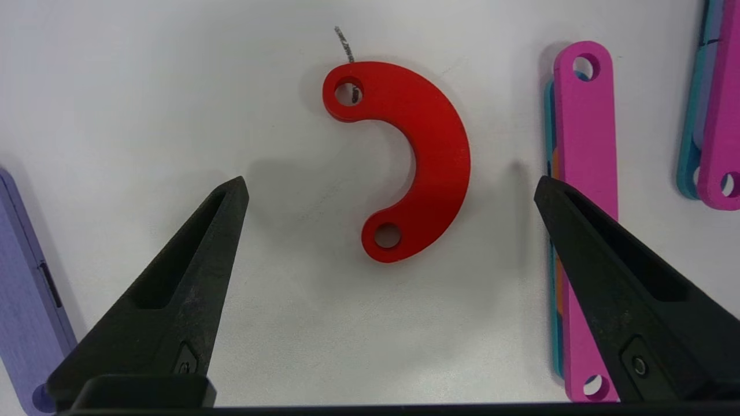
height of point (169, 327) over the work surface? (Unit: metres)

approximately 0.06 m

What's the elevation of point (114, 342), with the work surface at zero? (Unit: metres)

approximately 0.07 m

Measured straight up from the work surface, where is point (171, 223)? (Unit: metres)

approximately 0.00 m

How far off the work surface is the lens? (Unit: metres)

approximately 0.13 m

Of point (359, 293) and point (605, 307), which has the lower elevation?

point (359, 293)

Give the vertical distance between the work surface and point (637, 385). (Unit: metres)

approximately 0.06 m

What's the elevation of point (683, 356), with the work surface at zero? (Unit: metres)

approximately 0.08 m

